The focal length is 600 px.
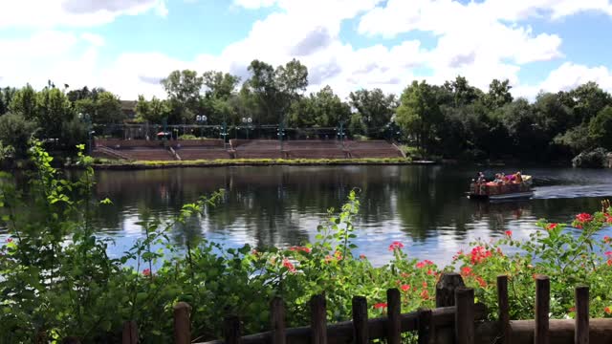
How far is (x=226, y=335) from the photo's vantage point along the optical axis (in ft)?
10.1

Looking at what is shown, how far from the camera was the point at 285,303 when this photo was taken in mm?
3904

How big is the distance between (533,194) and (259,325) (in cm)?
3619

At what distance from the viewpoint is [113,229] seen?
2342 cm

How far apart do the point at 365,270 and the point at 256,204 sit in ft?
83.3

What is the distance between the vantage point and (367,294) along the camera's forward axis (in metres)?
5.15

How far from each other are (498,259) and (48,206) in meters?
4.56

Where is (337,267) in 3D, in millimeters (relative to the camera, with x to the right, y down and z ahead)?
(260, 797, 5004)

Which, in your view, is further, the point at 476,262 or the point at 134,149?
the point at 134,149

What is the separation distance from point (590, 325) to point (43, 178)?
390cm

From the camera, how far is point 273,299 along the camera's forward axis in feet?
10.3

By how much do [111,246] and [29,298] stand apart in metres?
15.7

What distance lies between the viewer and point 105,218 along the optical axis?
26688 mm

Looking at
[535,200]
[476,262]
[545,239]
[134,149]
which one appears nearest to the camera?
[545,239]

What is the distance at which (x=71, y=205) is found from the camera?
14.8 feet

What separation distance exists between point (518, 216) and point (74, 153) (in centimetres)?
5552

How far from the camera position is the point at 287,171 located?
60.2 m

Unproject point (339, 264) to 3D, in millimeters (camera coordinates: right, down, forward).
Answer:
(302, 822, 5320)

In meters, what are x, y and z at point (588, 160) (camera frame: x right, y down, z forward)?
(33.16, -1.40, 70.06)

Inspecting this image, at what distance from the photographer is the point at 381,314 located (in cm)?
443

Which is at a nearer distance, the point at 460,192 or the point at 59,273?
the point at 59,273

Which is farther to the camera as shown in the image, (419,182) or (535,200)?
(419,182)

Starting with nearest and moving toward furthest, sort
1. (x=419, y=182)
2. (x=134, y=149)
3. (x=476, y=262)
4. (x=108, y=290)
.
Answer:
(x=108, y=290) < (x=476, y=262) < (x=419, y=182) < (x=134, y=149)
